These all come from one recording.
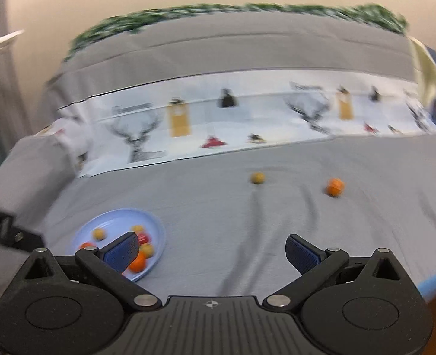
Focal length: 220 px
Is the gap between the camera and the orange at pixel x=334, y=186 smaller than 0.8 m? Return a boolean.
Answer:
True
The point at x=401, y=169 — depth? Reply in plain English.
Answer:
The z-distance from the camera to the point at x=401, y=169 is 0.487 m.
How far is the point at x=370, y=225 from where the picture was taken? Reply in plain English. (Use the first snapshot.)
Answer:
The image puts the point at x=370, y=225 at a depth of 0.358 m.
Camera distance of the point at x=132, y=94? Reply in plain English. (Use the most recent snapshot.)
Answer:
In camera coordinates, the point at x=132, y=94 has a depth of 0.685 m.
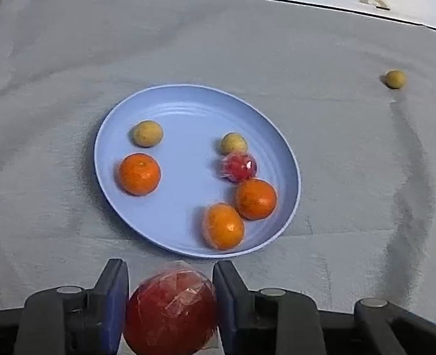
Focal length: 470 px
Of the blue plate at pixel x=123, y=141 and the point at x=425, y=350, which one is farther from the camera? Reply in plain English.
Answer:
Between the point at x=425, y=350 and the blue plate at pixel x=123, y=141, the more distant from the lens is the blue plate at pixel x=123, y=141.
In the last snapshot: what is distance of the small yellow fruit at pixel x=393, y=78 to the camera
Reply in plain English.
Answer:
In camera coordinates, the small yellow fruit at pixel x=393, y=78 has a depth of 0.610 m.
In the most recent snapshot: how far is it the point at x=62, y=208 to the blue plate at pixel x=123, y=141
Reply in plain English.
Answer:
The straight-line distance between the point at x=62, y=208 and the blue plate at pixel x=123, y=141 is 0.092 m.
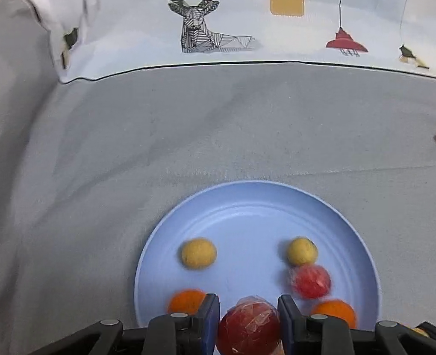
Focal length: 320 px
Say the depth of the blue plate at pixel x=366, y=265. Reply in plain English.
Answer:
Relative to the camera, the blue plate at pixel x=366, y=265 sits at a depth of 0.240 m.
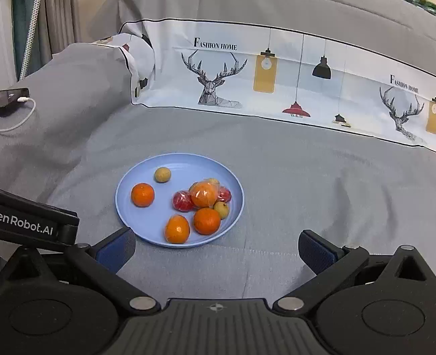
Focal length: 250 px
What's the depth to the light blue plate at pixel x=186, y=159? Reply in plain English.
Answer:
The camera is separated from the light blue plate at pixel x=186, y=159 by 0.452 m.
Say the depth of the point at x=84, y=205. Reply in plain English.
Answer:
From where the picture was taken, the point at x=84, y=205 is about 0.366 m away.
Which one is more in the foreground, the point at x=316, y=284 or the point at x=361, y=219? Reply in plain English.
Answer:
Of the point at x=361, y=219 and the point at x=316, y=284, the one nearer the lens is the point at x=316, y=284.
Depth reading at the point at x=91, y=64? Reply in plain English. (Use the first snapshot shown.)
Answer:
Along the camera's viewing axis, the point at x=91, y=64 is 0.636 m out.
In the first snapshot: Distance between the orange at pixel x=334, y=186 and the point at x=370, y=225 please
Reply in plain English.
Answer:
The orange at pixel x=334, y=186 and the point at x=370, y=225 are 0.121 m apart.
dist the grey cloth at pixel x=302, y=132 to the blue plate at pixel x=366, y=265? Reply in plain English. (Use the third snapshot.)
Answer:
The 3D distance between the grey cloth at pixel x=302, y=132 and the blue plate at pixel x=366, y=265 comes to 0.175 m.
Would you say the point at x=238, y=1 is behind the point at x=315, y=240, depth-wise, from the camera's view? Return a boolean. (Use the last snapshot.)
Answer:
True
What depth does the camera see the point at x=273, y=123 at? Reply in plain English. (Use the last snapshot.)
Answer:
Seen from the camera, the point at x=273, y=123 lies at a depth of 0.614 m.
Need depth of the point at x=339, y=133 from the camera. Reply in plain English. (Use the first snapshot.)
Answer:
The depth of the point at x=339, y=133 is 0.694 m.
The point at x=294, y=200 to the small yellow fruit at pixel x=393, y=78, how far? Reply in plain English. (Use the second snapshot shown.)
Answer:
The distance from the point at x=294, y=200 to the small yellow fruit at pixel x=393, y=78 is 0.295 m.
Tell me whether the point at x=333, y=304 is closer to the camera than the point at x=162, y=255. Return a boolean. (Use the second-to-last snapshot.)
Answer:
True
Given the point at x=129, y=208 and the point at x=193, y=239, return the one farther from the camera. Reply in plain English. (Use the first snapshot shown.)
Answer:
Of the pair the point at x=129, y=208 and the point at x=193, y=239, the one farther out is the point at x=129, y=208.
